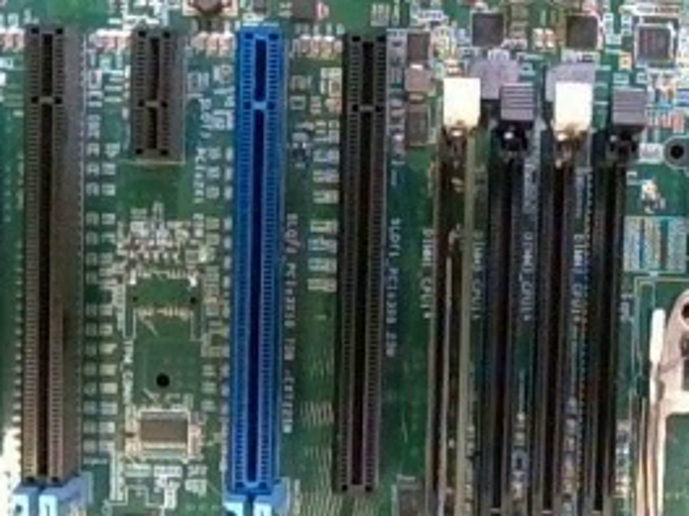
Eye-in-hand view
The distance between the lens and the point at (596, 340) is 20.4 cm.
The depth at the point at (157, 452) is 21.0 cm.
The distance from the camera to the point at (374, 152) is 20.1 cm.
The distance from the camera to the point at (614, 89) is 18.6 cm.
